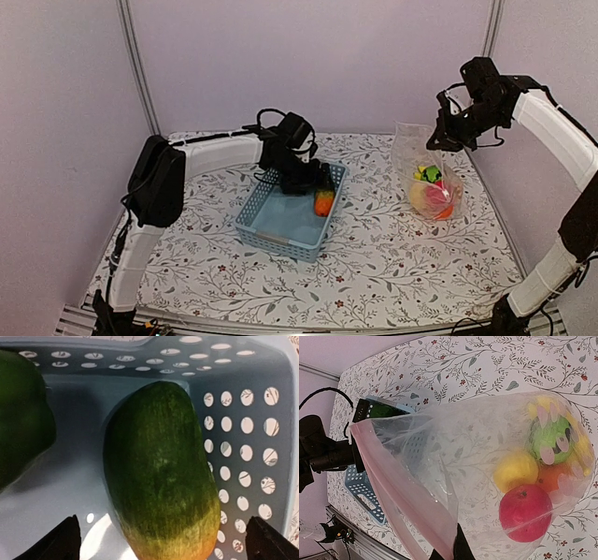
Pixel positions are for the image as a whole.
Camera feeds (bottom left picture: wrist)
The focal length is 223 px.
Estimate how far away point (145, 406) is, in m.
0.10
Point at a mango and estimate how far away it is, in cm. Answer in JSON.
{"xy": [155, 467], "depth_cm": 9.3}
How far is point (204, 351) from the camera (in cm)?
8.9
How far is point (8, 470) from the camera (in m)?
0.06
